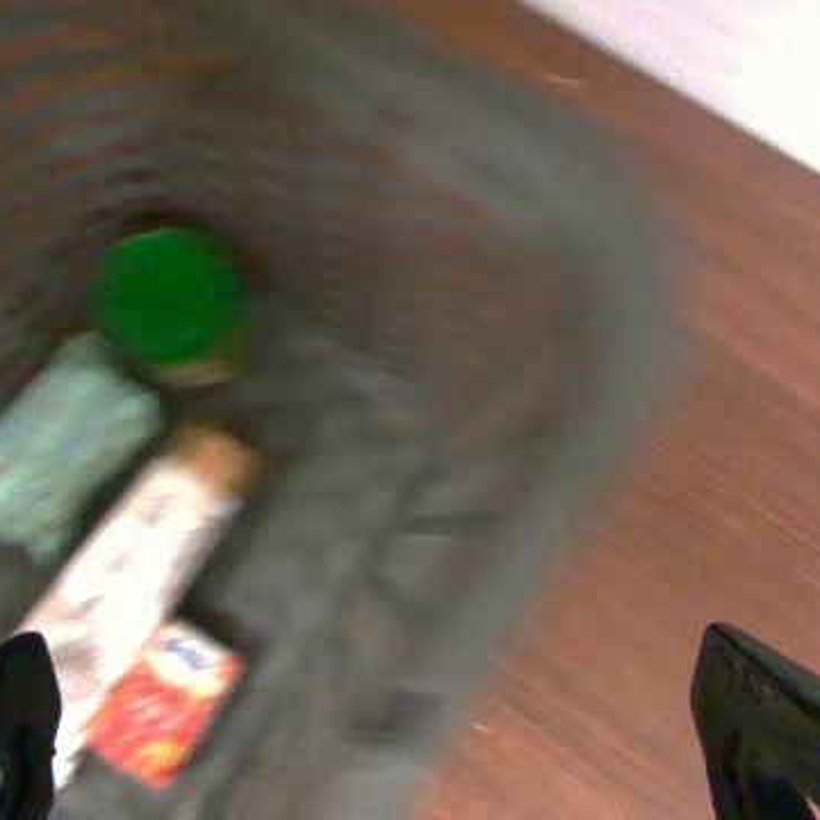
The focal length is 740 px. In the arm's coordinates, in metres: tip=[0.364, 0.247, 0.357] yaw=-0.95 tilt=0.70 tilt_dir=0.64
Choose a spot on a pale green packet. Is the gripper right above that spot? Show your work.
Pale green packet: pixel (17, 488)
Going straight down, the gripper lands at: (383, 611)
Error right in the picture ≈ -0.202 m
Error up in the picture ≈ 0.062 m
Picture right, in the arm's axes = (cos(yaw), sin(yaw)) = (cos(-0.95), sin(-0.95)) = (0.582, -0.813)
Picture up, in the arm's axes = (-sin(yaw), cos(yaw)) = (0.813, 0.582)
Move = error right × picture right + error up × picture up = -0.202 × (0.582, -0.813) + 0.062 × (0.813, 0.582) = (-0.067, 0.200) m
Goal = tip + move = (0.364, 0.247) + (-0.067, 0.200) = (0.297, 0.447) m
Distance to move = √((-0.067)² + 0.200²) = 0.211 m
Lined up (within 0.02 m)? 0.211 ≥ 0.02, so no
